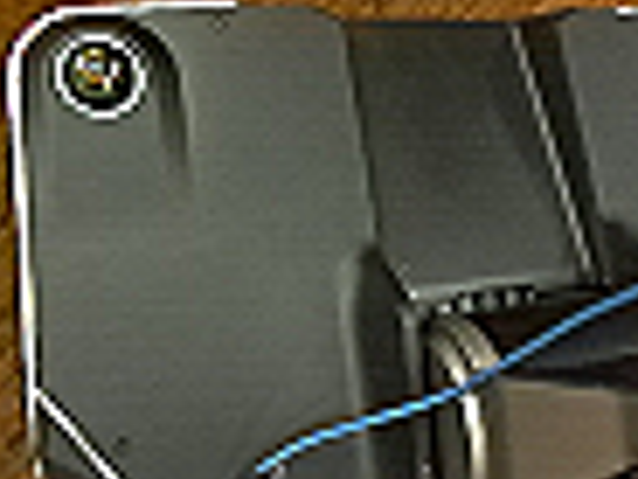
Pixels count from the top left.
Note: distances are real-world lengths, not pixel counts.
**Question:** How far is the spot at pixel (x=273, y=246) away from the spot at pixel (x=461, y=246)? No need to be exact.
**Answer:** 15 cm

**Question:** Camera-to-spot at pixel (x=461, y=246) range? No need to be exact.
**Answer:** 48 cm

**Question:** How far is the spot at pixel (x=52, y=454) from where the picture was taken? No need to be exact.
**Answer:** 39 cm

